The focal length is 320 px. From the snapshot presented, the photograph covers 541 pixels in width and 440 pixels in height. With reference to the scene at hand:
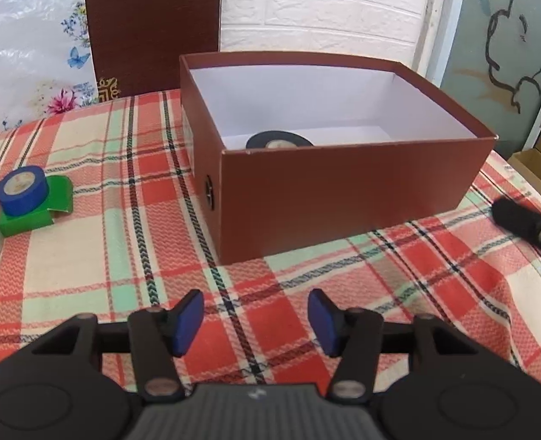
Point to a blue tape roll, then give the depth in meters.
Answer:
(21,190), 0.224 meters

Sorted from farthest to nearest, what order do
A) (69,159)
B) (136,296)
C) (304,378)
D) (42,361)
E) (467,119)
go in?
(69,159), (467,119), (136,296), (304,378), (42,361)

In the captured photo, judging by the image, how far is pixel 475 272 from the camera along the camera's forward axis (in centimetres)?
24.9

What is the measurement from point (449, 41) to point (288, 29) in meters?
0.416

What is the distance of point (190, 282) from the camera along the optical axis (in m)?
0.225

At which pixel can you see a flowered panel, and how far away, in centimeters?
[4,75], 32.0 centimeters

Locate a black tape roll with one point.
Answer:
(278, 141)

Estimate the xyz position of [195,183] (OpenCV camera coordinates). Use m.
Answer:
(-0.069, -0.034, 0.287)

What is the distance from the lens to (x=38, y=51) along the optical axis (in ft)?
1.081

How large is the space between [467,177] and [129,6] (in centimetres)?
49.7

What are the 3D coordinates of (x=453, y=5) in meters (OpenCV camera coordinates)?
(0.431, -0.492, 0.512)

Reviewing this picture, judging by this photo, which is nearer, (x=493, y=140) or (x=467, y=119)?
(x=493, y=140)

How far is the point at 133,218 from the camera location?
0.262m

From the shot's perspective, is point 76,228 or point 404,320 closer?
point 404,320

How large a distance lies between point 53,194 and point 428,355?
0.317 m

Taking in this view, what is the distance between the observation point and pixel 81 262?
0.222m

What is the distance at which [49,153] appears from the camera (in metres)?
0.320

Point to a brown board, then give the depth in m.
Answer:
(154, 19), 0.386 m

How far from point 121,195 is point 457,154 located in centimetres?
31.3

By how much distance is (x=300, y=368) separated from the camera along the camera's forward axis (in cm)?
18.4

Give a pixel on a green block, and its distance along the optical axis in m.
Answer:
(42, 211), 0.234 m

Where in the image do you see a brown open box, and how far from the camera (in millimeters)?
(343,198), 226 millimeters

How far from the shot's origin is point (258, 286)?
0.754ft
